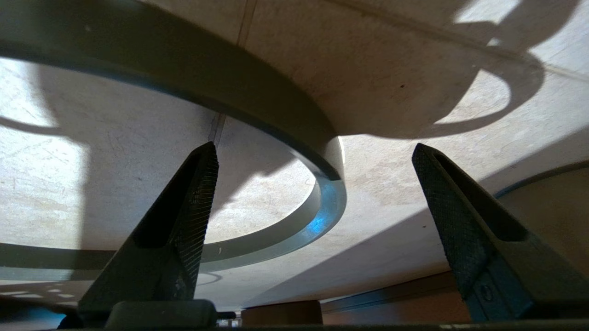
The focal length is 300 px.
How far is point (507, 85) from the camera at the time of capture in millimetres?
112

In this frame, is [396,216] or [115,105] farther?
[396,216]

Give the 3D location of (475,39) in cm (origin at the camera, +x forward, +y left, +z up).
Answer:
(9.1, -5.5, 3.9)

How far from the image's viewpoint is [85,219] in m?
0.178

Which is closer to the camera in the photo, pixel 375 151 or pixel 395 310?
pixel 375 151

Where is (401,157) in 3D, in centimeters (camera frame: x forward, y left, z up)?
(15.3, -5.4, 0.5)

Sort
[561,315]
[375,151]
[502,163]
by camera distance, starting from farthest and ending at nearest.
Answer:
[502,163] → [375,151] → [561,315]

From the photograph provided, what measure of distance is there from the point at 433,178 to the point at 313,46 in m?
0.060

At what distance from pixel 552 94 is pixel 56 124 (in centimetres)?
18.9

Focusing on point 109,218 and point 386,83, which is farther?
point 109,218

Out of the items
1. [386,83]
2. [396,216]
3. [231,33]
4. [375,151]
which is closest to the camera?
[231,33]

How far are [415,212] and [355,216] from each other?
0.049m

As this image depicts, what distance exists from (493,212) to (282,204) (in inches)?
4.55

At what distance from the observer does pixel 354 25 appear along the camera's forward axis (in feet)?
0.274

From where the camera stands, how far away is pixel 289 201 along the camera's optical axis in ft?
0.580

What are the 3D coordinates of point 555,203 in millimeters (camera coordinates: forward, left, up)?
(184, -162, -23)

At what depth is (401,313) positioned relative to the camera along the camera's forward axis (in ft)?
2.017

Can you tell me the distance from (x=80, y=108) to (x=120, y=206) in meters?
0.085

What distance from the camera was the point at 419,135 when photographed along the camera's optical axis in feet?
0.447

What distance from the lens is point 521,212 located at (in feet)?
0.651

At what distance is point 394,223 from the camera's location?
0.257 metres

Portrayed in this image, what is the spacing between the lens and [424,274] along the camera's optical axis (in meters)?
0.548

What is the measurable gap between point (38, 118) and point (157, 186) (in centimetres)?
6.0
